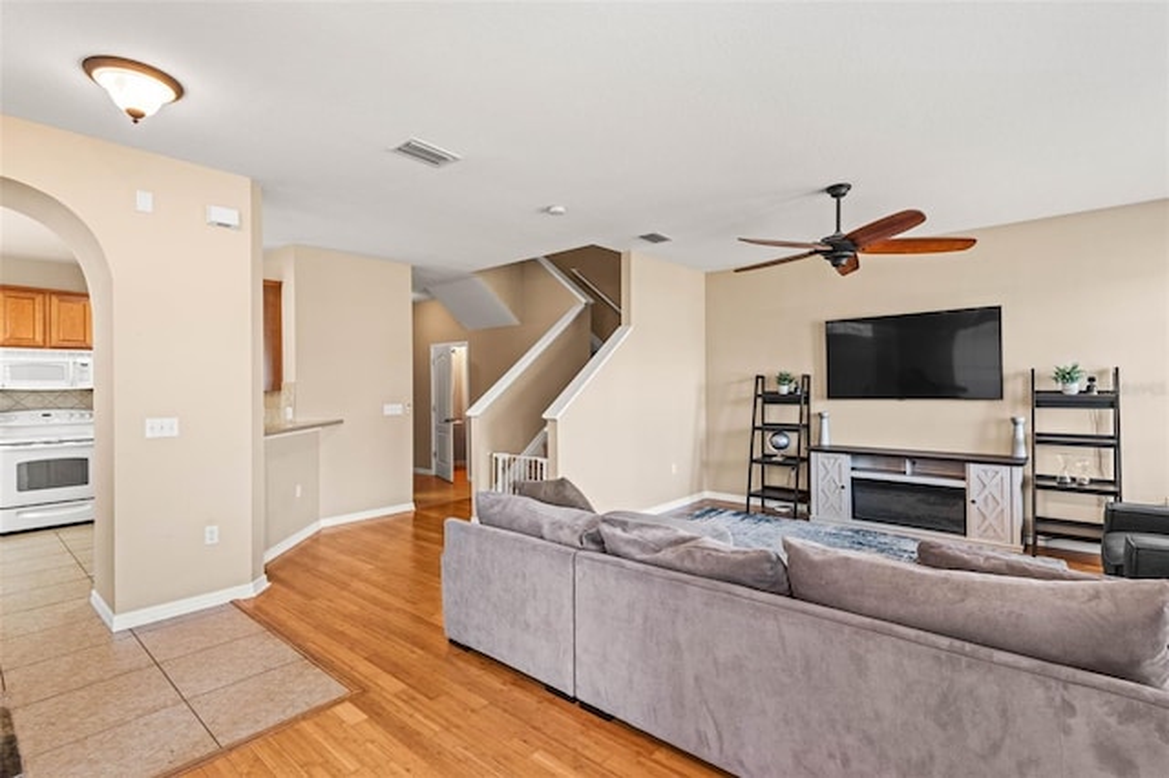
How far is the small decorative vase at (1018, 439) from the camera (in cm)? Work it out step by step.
Opposite edges: (1018, 416), (1019, 458)
Actual size ≈ 36.1 cm
Apparent size = √((1019 − 1018)² + (458 − 416)²) = 42 px
Focal length ≈ 570 px
Distance from the camera = focal length × actual size / apparent size = 570 × 36.1 / 42 = 489.9 cm
